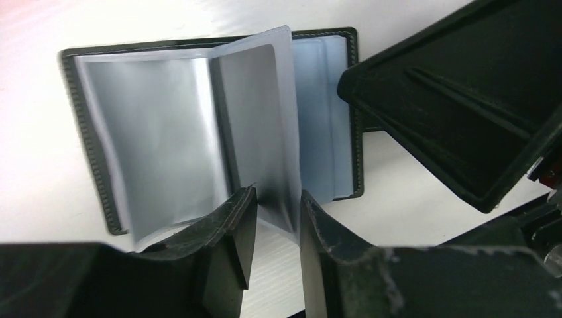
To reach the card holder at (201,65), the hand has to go left.
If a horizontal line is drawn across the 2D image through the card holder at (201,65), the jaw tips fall below it.
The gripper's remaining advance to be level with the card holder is 5.8cm.
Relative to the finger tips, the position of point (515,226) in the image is lower.
